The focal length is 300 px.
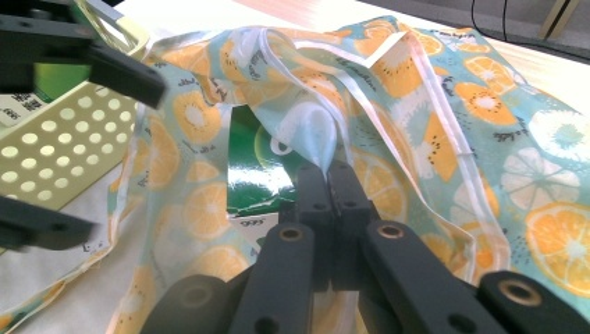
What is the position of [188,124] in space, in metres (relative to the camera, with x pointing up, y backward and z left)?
(0.028, -0.200, 0.070)

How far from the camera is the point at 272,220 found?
13.8cm

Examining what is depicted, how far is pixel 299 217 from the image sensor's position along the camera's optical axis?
0.080 meters

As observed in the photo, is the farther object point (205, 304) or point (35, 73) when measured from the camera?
point (35, 73)

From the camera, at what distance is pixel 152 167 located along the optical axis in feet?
0.695

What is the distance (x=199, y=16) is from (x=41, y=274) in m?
0.347

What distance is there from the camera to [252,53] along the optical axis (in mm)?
160

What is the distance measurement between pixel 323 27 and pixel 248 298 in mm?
374

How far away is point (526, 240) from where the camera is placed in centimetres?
17.3

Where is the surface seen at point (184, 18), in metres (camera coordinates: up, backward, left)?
(0.203, -0.414, 0.151)

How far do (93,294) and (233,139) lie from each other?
0.524ft

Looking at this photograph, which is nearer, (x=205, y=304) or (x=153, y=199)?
(x=205, y=304)

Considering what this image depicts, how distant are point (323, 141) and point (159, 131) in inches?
4.87

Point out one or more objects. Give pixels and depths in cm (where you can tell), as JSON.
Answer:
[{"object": "green-and-white carton", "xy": [260, 178], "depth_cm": 14.5}, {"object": "perforated yellow-green basket", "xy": [67, 131], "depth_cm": 23.1}, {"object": "fruit-print bag", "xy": [445, 118]}]

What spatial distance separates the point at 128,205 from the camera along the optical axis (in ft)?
0.751

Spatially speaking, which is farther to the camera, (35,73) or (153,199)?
(153,199)

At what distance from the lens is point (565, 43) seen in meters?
1.118

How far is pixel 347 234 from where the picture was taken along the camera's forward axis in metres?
0.079
